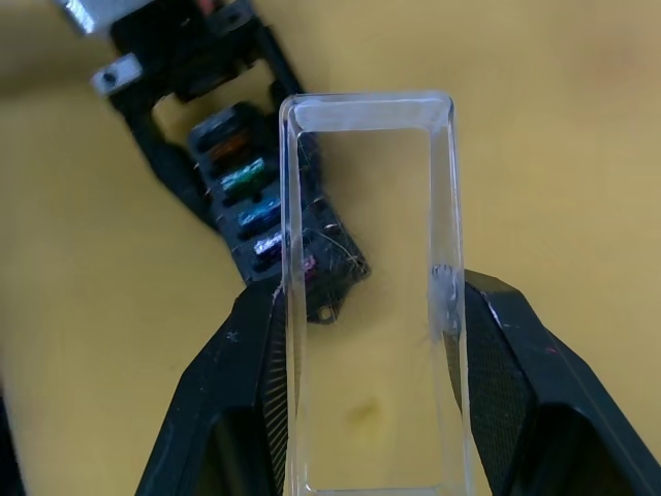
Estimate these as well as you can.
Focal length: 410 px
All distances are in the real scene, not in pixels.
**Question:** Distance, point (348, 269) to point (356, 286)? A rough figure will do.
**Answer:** 2 centimeters.

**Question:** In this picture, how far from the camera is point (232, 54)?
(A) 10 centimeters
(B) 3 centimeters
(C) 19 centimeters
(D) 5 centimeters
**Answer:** C

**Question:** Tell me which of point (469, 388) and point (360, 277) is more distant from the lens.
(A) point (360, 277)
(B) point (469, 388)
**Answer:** A

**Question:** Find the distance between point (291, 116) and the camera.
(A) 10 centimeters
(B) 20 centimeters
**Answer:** A

